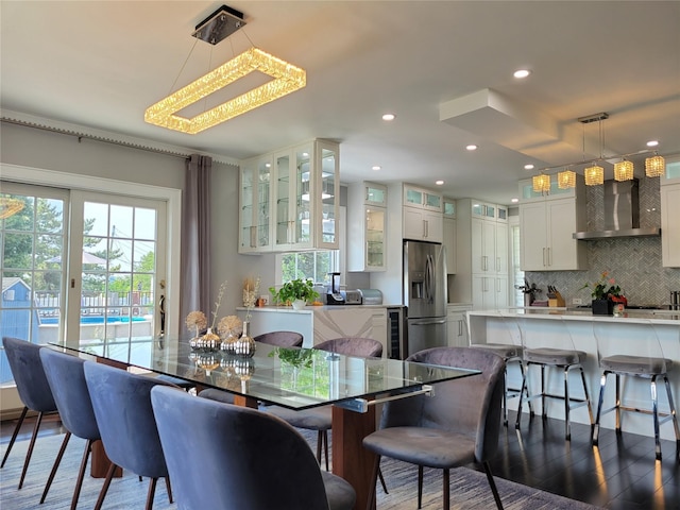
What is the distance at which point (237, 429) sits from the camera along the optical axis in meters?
1.13

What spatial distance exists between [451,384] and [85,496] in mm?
1953

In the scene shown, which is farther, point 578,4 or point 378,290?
point 378,290

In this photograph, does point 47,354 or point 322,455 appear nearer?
point 47,354

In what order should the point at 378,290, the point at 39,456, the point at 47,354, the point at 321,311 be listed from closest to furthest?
the point at 47,354, the point at 39,456, the point at 321,311, the point at 378,290

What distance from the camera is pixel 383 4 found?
256 cm

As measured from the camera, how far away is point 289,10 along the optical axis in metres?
2.61

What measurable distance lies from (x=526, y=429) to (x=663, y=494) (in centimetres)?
125

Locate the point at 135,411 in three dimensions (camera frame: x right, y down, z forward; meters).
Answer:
(-0.71, 0.55, 1.73)

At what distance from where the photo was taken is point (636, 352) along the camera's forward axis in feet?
12.4

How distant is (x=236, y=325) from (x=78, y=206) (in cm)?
278

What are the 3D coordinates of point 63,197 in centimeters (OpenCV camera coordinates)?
(-253, -53, 456)

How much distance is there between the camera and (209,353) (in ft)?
8.74

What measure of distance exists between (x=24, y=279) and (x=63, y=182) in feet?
3.00

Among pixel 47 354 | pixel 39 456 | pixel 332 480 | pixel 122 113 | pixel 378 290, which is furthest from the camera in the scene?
pixel 378 290

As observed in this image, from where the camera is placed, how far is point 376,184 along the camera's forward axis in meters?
6.96

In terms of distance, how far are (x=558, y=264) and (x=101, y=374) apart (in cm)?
604

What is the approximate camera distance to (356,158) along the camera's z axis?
5.62 m

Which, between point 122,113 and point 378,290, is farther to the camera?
point 378,290

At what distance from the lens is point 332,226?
506cm

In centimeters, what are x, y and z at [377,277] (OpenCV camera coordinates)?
(55, 33, 721)

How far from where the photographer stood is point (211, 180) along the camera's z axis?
5441 mm

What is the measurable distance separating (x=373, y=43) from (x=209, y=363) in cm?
204
